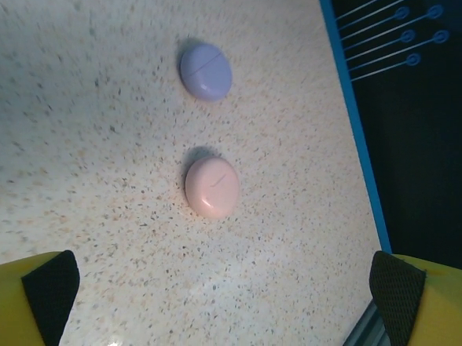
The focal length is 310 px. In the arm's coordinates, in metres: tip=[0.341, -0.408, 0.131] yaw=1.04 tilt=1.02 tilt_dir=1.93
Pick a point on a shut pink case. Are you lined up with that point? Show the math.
Shut pink case: pixel (211, 187)
Where the gripper would land if it went straight down: (76, 253)
Gap right in the image ≈ 0.086 m
Gap up in the image ≈ 0.046 m
Image right, in the arm's axes = (cos(yaw), sin(yaw)) = (cos(1.04), sin(1.04)) = (0.506, 0.862)
Image up, in the arm's axes = (-sin(yaw), cos(yaw)) = (-0.862, 0.506)
Move = gap right * image right + gap up * image up = 0.086 * (0.506, 0.862) + 0.046 * (-0.862, 0.506) = (0.004, 0.097) m
Goal = tip + move = (0.341, -0.408) + (0.004, 0.097) = (0.345, -0.311) m
Distance to move = sqrt(0.004^2 + 0.097^2) = 0.097 m
Lined up (within 0.02 m)? 0.097 >= 0.02, so no
